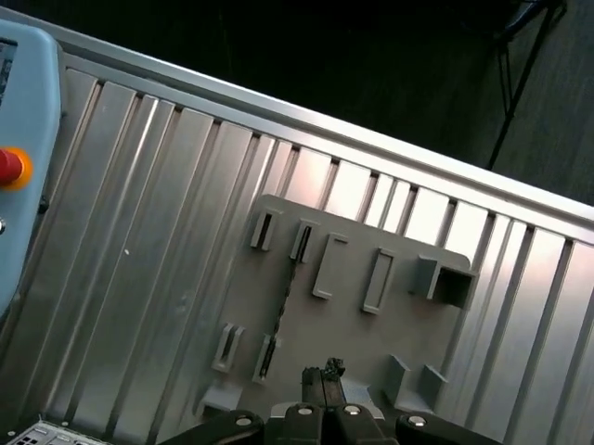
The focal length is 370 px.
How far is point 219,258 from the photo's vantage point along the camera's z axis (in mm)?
345

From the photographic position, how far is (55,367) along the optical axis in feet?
1.111

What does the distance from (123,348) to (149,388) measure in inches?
1.77

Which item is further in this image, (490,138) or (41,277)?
(490,138)

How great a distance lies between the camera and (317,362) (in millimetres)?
337

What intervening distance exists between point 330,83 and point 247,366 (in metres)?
1.036

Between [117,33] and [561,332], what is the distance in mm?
1370

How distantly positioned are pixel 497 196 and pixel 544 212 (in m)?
0.049

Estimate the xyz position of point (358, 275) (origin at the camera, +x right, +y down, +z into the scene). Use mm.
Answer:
(58, 44, 339)

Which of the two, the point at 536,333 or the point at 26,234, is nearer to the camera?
the point at 26,234

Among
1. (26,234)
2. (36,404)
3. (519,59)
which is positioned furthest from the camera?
(519,59)

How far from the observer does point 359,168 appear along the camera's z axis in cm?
35.0

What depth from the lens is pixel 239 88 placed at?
35.0 cm

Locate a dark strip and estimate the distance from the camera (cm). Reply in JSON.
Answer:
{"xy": [284, 300], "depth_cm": 33.5}

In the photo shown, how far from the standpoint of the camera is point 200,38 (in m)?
1.172

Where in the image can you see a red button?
(9, 166)

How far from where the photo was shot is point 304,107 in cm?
117.0

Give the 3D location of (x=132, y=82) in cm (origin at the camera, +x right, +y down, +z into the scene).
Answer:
(-15.6, -13.9, 34.7)

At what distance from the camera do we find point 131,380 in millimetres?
339
